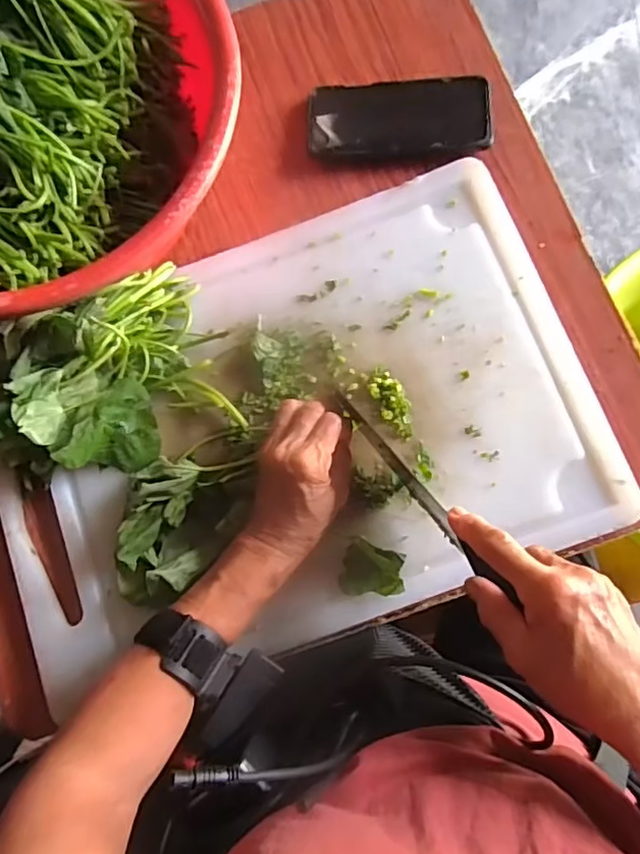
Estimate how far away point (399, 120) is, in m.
0.523
